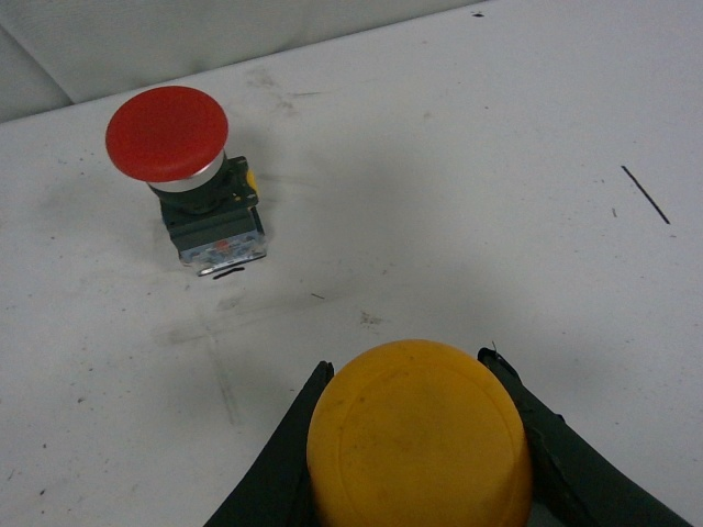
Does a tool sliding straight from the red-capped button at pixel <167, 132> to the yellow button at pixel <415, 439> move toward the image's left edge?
no
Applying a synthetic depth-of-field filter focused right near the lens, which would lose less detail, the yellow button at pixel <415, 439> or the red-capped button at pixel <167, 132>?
the yellow button
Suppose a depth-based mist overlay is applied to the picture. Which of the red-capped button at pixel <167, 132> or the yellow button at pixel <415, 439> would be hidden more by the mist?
the red-capped button
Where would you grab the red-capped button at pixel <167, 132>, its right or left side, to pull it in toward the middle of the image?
right
